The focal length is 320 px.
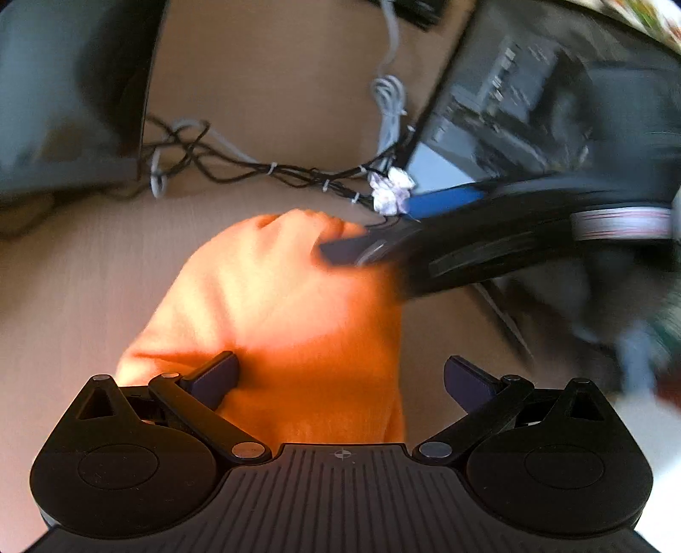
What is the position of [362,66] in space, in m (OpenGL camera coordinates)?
(0.024, 0.316, -0.407)

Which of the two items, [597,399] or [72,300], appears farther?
[72,300]

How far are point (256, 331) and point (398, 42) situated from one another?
0.479m

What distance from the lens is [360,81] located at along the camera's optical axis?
1.389ft

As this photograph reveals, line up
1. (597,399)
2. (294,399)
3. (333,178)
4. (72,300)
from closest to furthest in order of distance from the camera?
(597,399), (294,399), (72,300), (333,178)

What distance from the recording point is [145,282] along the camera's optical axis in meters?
0.234

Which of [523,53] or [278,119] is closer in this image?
[523,53]

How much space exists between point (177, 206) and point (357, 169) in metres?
0.298

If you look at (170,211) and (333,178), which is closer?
(170,211)

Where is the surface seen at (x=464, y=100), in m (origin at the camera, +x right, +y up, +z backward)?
(0.170, 0.255, -0.389)

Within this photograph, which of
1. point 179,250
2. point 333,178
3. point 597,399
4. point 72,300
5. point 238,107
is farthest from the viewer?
point 333,178

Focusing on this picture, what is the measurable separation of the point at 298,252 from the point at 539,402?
11.7 cm

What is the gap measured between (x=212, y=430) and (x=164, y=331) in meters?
0.086

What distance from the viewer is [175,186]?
0.334m

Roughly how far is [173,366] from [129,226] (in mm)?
221

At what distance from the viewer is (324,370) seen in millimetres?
126

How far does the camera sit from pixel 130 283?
0.226 metres

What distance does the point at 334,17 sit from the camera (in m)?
0.330

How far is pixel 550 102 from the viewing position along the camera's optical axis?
289mm

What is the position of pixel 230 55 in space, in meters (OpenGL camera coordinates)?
(-0.146, 0.281, -0.314)

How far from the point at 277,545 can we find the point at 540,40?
0.470 meters

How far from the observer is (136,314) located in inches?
8.29

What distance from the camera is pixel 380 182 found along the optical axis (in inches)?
18.03
